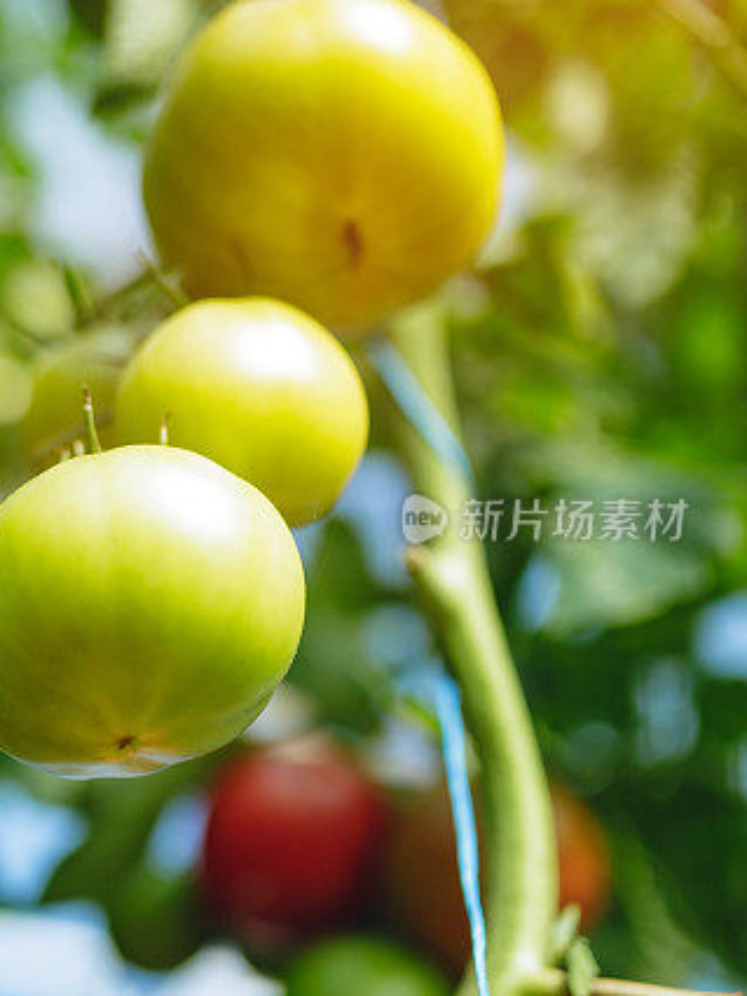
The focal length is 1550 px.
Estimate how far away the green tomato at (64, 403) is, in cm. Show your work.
Opposite edges: (92, 329), (48, 465)
Physical size ≈ 4.8 cm
Size in the image = √((92 − 48)² + (465 − 329)²) = 143 px
Depth = focal length × physical size ÷ size in the image = 1550 × 4.8 ÷ 143 = 52.0 cm
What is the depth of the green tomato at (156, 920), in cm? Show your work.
Opposite edges: (143, 864), (144, 973)
Physical size ≈ 5.4 cm
Size in the image = √((144 − 143)² + (973 − 864)²) = 109 px
Depth = focal length × physical size ÷ size in the image = 1550 × 5.4 ÷ 109 = 76.8 cm
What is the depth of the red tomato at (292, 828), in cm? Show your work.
Opposite edges: (292, 741), (292, 939)
Physical size ≈ 9.3 cm
Size in the image = 939 − 741 = 198 px
Depth = focal length × physical size ÷ size in the image = 1550 × 9.3 ÷ 198 = 72.8 cm
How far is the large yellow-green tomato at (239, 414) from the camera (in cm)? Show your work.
Opposite edges: (137, 351), (362, 459)
Physical size ≈ 6.9 cm
Size in the image = √((362 − 137)² + (459 − 351)²) = 250 px
Depth = focal length × physical size ÷ size in the image = 1550 × 6.9 ÷ 250 = 42.8 cm
